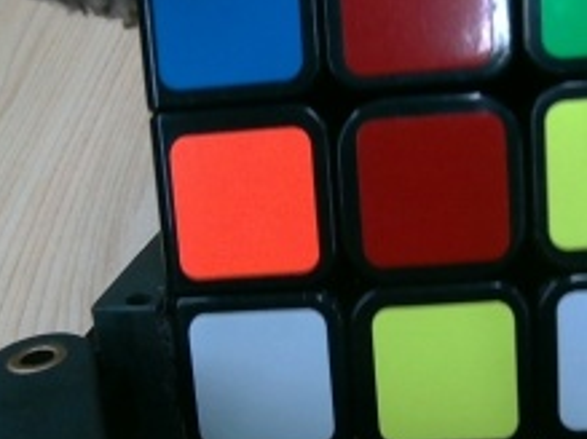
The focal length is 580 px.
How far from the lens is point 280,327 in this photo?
0.231 ft

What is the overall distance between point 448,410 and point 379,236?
0.076 feet

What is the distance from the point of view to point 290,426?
0.238 feet

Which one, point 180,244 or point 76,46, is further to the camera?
point 76,46

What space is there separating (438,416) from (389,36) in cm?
4.5

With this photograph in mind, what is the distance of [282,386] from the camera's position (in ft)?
0.235

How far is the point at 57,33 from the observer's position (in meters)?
0.255

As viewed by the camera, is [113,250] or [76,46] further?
[76,46]

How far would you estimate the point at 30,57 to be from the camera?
25.2 cm

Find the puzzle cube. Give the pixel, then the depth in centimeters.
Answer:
(427, 191), 6.5 centimeters

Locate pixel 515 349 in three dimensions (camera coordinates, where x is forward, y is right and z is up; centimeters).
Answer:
(6.5, 2.6, -1.5)

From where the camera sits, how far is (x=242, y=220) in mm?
69

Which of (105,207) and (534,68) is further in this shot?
(105,207)

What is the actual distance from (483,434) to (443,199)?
30mm

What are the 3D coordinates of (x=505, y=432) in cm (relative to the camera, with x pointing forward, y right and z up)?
(6.7, 2.6, -2.6)

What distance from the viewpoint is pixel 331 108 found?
67mm

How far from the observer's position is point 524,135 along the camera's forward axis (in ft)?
0.208

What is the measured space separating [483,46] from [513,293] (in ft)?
0.092
